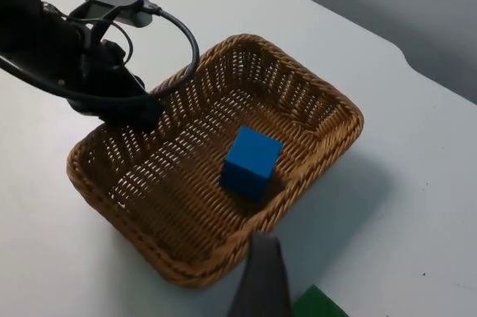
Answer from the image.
(1) Is the blue cube at [252, 160] narrow enough to fit between gripper fingers that open to 0.13 m? Write 1 for yes and 0 for no.
Solution: 1
(2) As seen in the frame, should the blue cube at [252, 160] be carried up or down to reach the basket at [312, 95]?
Solution: up
